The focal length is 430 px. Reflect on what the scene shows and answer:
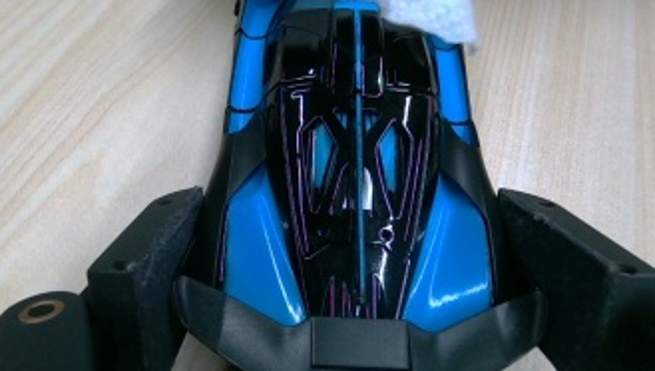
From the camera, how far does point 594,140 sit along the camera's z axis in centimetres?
14.0

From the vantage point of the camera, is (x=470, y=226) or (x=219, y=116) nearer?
(x=470, y=226)

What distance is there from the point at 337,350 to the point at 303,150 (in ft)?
0.119

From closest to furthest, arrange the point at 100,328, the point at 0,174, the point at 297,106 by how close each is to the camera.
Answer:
1. the point at 100,328
2. the point at 297,106
3. the point at 0,174

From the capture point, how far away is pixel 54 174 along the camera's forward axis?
0.119 metres

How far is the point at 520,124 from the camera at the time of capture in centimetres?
14.1

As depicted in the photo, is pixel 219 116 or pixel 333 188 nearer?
pixel 333 188

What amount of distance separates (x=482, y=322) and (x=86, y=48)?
0.475 feet

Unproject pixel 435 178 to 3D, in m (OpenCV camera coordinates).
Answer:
(0.020, -0.001, 0.083)

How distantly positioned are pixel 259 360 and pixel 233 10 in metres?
0.126

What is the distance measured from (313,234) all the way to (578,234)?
1.71 inches

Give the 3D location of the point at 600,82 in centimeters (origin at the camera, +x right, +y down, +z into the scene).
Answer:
(9.4, -3.5, 15.2)

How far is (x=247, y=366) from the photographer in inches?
2.56

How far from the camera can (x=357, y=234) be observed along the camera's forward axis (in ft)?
0.248

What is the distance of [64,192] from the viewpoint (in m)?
0.117

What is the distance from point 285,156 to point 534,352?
0.260 feet

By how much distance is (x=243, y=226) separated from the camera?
0.254 ft

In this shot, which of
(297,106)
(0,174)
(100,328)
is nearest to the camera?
(100,328)

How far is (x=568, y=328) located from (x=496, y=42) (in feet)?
0.382

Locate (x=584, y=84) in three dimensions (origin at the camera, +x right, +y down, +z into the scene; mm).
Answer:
(88, -35, 151)

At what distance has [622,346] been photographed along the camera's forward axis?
0.215ft

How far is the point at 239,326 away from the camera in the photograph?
0.221 ft
